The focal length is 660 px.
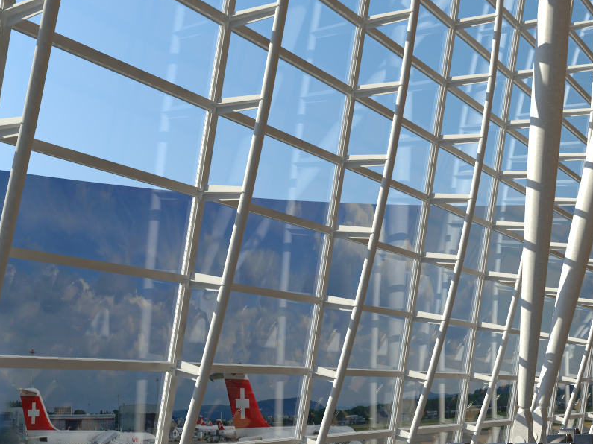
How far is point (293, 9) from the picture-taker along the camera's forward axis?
9.67 meters

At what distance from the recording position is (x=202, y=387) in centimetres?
772

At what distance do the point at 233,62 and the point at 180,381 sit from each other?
420 cm

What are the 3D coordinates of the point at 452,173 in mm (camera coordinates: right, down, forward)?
(3102, -959, 13241)

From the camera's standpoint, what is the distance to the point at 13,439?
263 inches

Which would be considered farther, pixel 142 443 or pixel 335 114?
pixel 335 114

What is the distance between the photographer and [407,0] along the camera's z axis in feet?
38.7

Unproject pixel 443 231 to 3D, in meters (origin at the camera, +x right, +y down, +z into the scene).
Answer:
(2.91, 0.19, 13.08)

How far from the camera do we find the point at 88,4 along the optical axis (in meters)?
7.29

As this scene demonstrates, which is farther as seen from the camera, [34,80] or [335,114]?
[335,114]

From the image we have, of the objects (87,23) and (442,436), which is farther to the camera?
(442,436)

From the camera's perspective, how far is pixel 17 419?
264 inches

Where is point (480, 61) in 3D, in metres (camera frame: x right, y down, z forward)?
(3.78, -3.28, 13.89)

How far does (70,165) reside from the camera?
714 cm

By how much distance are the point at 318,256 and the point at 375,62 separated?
3435 mm

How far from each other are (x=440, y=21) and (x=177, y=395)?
849cm

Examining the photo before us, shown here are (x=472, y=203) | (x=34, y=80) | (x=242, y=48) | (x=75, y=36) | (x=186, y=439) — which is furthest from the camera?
(x=472, y=203)

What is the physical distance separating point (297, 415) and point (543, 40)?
26.2ft

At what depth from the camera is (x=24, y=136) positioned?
19.1 feet

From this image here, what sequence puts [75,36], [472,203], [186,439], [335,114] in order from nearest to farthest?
[75,36]
[186,439]
[335,114]
[472,203]

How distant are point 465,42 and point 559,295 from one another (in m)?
5.59

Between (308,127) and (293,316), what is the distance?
284cm

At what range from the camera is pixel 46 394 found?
6.95 m
